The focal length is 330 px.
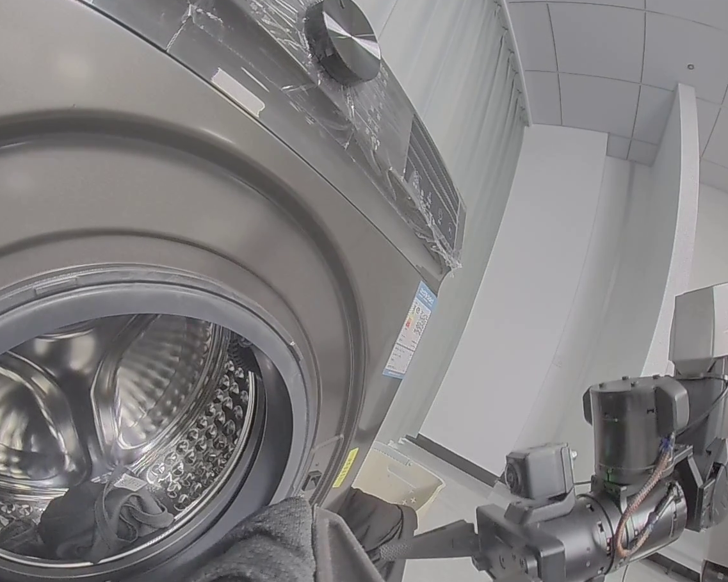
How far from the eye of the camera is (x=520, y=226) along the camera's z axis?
2.585 meters

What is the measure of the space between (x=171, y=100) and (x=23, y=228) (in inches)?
3.47

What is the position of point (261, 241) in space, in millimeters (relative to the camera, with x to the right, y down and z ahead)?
(-64, -33, 204)

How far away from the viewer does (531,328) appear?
2358mm

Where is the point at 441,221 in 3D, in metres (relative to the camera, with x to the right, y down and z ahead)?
(0.087, -0.079, 0.377)

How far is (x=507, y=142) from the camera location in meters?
2.421

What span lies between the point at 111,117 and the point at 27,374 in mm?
396

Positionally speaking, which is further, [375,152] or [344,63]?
[375,152]

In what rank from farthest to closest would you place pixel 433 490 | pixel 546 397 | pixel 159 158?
pixel 546 397 → pixel 433 490 → pixel 159 158

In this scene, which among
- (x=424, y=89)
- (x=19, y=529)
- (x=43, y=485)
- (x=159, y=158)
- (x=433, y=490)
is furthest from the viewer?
(x=424, y=89)

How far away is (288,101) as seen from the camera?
17.8 cm

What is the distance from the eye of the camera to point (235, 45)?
0.142 meters

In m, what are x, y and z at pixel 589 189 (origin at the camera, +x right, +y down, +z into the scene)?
(1.813, -0.841, 2.446)

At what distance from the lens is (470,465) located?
2239 mm

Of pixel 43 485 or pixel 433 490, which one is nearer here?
pixel 43 485

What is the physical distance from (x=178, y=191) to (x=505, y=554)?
28.6 cm

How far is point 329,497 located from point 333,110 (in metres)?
0.402

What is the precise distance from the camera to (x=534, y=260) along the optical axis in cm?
248.2

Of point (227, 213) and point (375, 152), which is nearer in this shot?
point (227, 213)

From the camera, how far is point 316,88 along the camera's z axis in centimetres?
18.7

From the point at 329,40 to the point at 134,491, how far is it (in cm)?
41.1

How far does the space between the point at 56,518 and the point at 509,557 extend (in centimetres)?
45.8

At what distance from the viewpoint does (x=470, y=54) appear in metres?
1.621
